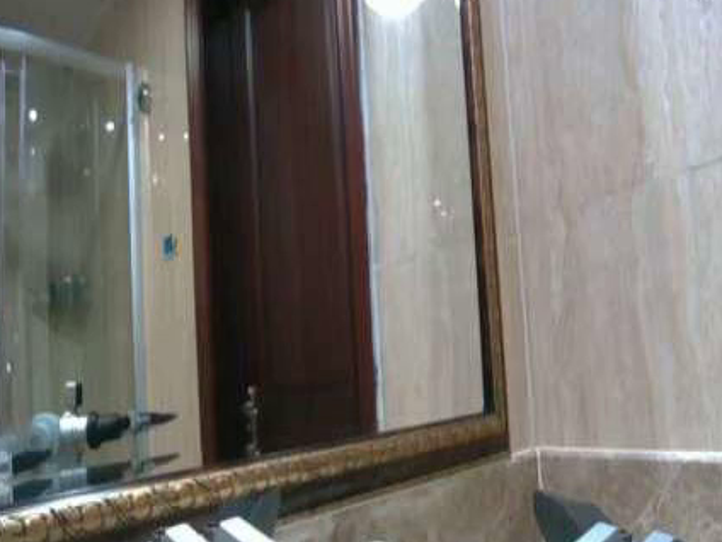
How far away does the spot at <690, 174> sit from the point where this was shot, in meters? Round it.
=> roughly 0.75 m
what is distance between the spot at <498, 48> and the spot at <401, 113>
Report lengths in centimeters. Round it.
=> roughly 24 cm
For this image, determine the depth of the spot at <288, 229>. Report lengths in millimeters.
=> roughly 1575 mm
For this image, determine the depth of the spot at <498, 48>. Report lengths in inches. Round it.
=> roughly 39 in
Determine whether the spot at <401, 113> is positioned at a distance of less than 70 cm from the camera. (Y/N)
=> N
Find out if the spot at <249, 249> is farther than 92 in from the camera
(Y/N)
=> N
